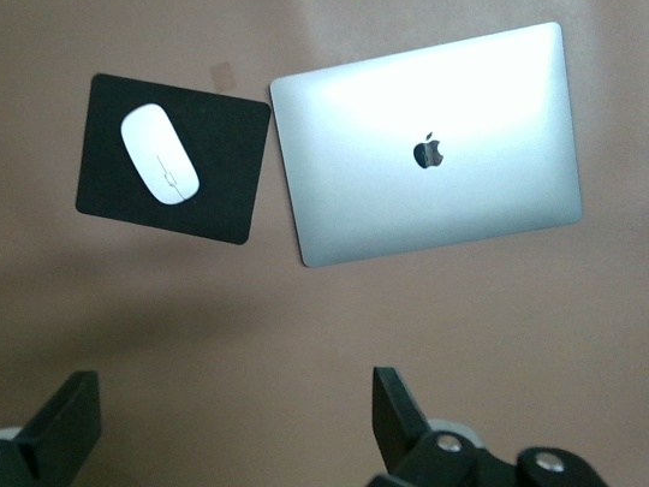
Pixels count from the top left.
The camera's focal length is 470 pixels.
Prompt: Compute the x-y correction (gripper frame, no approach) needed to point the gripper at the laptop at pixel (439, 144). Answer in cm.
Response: right by 19.1 centimeters and up by 9.5 centimeters

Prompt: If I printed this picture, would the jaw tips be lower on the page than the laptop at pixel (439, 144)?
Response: yes

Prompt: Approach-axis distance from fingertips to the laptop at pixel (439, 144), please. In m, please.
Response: 0.339 meters

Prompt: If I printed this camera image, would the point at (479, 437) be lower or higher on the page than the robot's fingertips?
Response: lower

